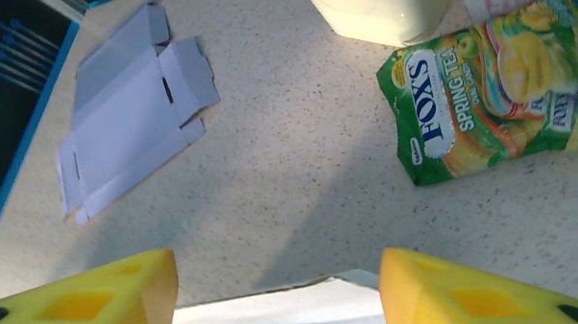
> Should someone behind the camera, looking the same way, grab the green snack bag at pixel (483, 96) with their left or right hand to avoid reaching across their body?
right
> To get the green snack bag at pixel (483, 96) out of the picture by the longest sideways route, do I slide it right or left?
left
